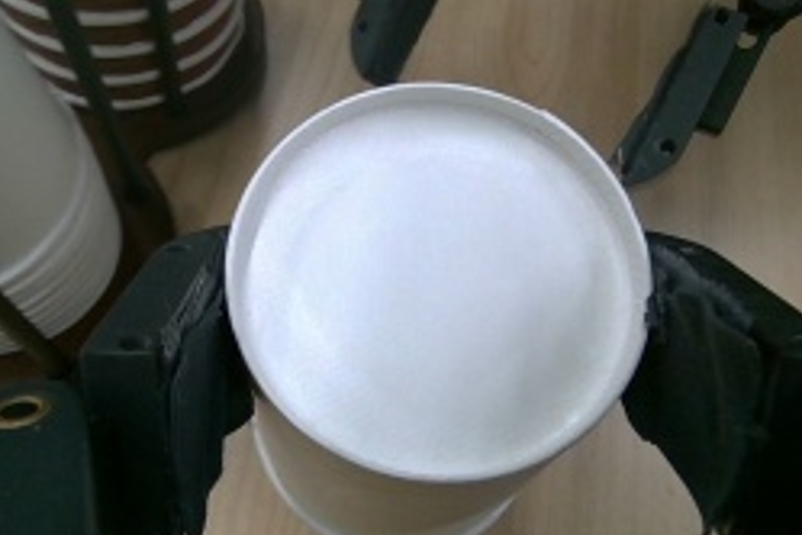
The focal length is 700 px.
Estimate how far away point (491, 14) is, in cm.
30.4
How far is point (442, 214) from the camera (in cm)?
9.2
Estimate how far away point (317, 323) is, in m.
0.085
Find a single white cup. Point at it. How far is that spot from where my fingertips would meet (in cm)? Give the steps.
Where the fingertips would meet: at (420, 310), depth ≈ 11.2 cm
Single white cup: at (433, 320), depth ≈ 8.6 cm
Ahead = object depth - fingertip depth = 8.6 - 11.2 = -2.6 cm
Right of the fingertips ≈ -0.1 cm
Down from the fingertips ≈ 0.0 cm
Distance = √(ahead² + right² + down²) = √((-2.6)² + (-0.1)² + 0.0²) = 2.6 cm
